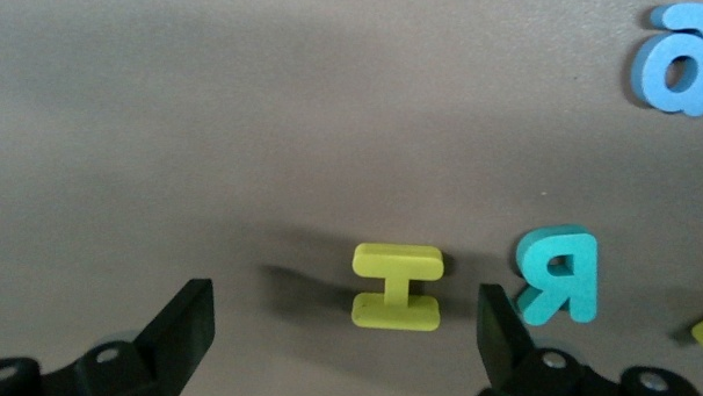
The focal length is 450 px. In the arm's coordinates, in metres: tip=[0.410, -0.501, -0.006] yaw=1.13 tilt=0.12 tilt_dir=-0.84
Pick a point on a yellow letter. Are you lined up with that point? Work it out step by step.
Yellow letter: pixel (397, 287)
Spot straight below the gripper: (346, 304)
Offset right in the picture ≈ 0.019 m
Offset up in the picture ≈ 0.010 m
Picture right, in the arm's axes = (cos(yaw), sin(yaw)) = (cos(1.13), sin(1.13)) = (0.427, 0.904)
Picture up, in the arm's axes = (-sin(yaw), cos(yaw)) = (-0.904, 0.427)
Move = offset right × picture right + offset up × picture up = 0.019 × (0.427, 0.904) + 0.010 × (-0.904, 0.427) = (-0.001, 0.021) m
Target = tip + move = (0.410, -0.501) + (-0.001, 0.021) = (0.409, -0.480) m
Length of the move = √((-0.001)² + 0.021²) = 0.021 m
Lined up (within 0.02 m)? 0.021 ≥ 0.02, so no
